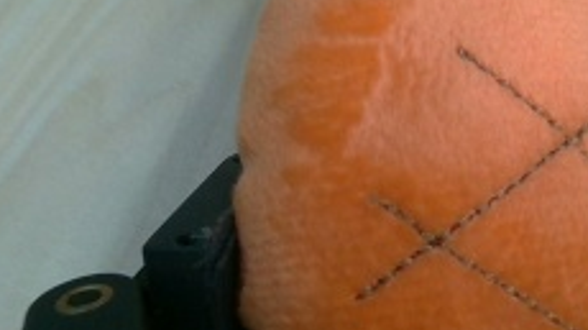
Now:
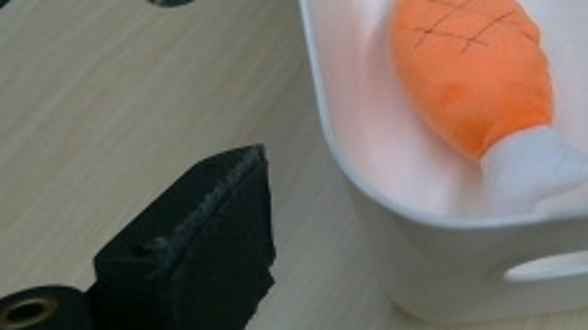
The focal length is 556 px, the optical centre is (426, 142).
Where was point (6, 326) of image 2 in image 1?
on the gripper
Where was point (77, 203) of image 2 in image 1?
out of view
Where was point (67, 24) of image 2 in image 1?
out of view
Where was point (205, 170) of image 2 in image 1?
on the gripper
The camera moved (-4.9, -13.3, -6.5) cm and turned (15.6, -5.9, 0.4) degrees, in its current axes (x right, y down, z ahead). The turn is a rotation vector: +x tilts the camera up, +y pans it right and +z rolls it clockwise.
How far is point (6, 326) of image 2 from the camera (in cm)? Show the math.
In image 1: it moves with the camera, so can't triangulate
Depth by eye ≈ 6.0 cm
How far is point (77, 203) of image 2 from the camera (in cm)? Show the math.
In image 1: out of view, so can't triangulate
Depth by eye ≈ 28.7 cm
